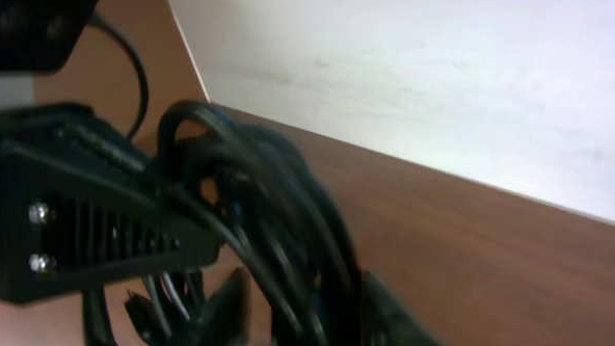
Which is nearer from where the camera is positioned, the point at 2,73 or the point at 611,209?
the point at 2,73

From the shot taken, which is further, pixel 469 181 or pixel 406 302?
pixel 469 181

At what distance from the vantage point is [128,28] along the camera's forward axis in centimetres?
86.6

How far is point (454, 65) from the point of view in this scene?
49.0 cm

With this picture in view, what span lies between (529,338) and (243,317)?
1.321 ft

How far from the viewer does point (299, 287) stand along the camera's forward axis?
10.7 cm

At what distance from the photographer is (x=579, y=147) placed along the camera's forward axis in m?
0.44

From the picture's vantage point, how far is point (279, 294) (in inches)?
4.23

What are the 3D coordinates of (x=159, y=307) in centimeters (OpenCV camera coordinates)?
(-6.6, 6.0, 14.9)

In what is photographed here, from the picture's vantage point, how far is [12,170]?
108 millimetres

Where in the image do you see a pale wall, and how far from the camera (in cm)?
[439, 77], 51.4 cm

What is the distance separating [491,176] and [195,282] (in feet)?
1.73

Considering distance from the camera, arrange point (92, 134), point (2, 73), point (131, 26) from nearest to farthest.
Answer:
point (2, 73), point (92, 134), point (131, 26)

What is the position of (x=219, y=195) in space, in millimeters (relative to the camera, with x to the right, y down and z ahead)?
(-32, 8, 122)

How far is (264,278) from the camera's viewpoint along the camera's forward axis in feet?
0.36

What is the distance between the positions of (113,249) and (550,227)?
0.54m

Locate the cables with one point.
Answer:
[274,202]

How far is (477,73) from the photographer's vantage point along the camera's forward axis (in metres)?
0.47

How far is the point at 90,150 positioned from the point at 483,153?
54.2cm
